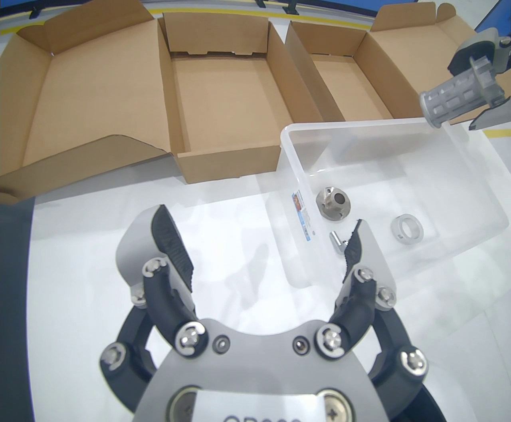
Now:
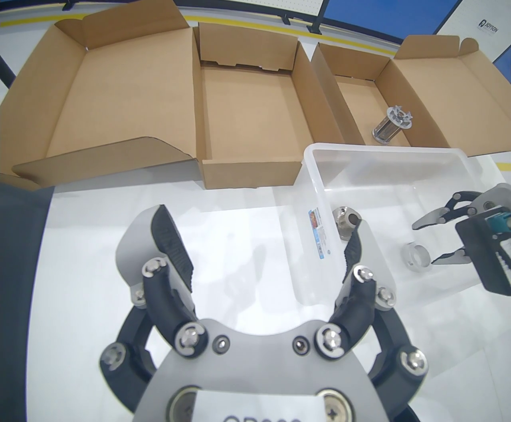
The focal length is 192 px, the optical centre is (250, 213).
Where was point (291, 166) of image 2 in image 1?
[271, 151]
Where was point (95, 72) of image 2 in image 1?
[62, 77]
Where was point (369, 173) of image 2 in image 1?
[352, 150]
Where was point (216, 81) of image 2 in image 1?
[188, 72]
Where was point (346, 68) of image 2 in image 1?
[322, 45]
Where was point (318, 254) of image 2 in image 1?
[305, 236]
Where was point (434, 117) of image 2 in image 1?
[414, 87]
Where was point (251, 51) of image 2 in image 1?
[222, 37]
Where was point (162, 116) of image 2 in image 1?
[133, 114]
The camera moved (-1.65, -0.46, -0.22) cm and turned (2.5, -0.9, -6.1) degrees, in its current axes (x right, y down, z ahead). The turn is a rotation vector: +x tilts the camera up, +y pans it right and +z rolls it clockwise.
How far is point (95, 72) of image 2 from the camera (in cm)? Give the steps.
In image 1: (62, 77)
Lens distortion: too large to triangulate
Depth by eye ≈ 29.4 cm
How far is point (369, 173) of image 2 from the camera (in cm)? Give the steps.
In image 1: (352, 150)
Lens distortion: small
With the camera's turn undone = (352, 150) rotated by (-2.5, 0.9, 6.1) degrees = (360, 170)
Parallax in x = 360 - 369 = -9 px, too small to triangulate
Depth by eye ≈ 30.7 cm
